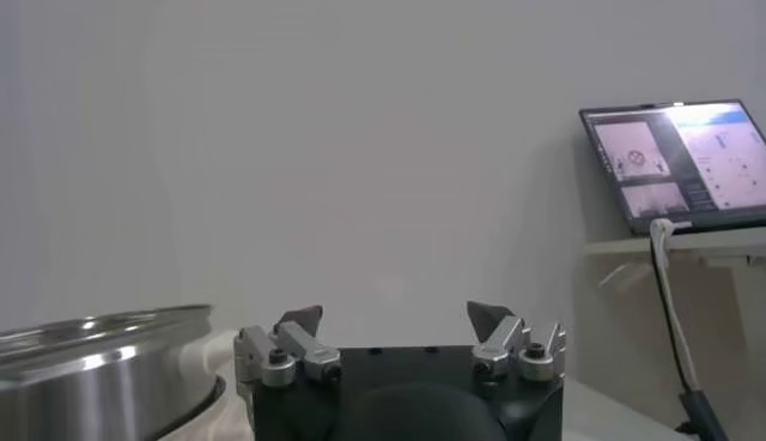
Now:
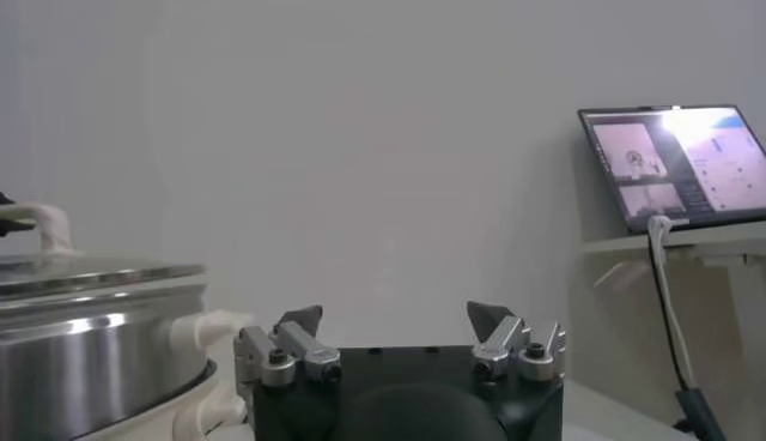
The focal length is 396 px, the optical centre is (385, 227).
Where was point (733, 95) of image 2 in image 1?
[736, 90]
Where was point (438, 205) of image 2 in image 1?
[440, 209]
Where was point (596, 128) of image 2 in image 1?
[598, 128]
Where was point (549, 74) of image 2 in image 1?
[550, 74]
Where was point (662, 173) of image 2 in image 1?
[665, 172]
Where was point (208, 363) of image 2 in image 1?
[217, 381]
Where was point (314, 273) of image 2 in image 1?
[319, 280]
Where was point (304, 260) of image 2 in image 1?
[309, 267]
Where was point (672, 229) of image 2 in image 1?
[674, 232]
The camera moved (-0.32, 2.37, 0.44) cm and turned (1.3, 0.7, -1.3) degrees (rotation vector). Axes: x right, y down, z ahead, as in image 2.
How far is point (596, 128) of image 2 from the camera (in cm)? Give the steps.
Same point in image 1: (598, 128)
Lens distortion: small
Corrected for the turn = (598, 128) rotated by (-1.3, -0.7, 1.3) degrees = (593, 143)
Shift in y = 143 - 128 = 15 px
Pixels from centre = 143 - 227 = -84 px
Depth = (focal length * move down - pixels from centre * move ahead) / shift = (396 * 2.37 - (-84) * 0.44) / 15 = (938.52 - (-36.96)) / 15 = 975.48 / 15 = 65.0 cm
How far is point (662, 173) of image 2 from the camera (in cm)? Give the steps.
Same point in image 1: (665, 172)
Lens distortion: small
Corrected for the turn = (665, 172) rotated by (-1.3, -0.7, 1.3) degrees = (658, 188)
Shift in y = 188 - 173 = 15 px
Pixels from centre = 188 - 227 = -39 px
Depth = (focal length * move down - pixels from centre * move ahead) / shift = (396 * 2.37 - (-39) * 0.44) / 15 = (938.52 - (-17.16)) / 15 = 955.68 / 15 = 63.7 cm
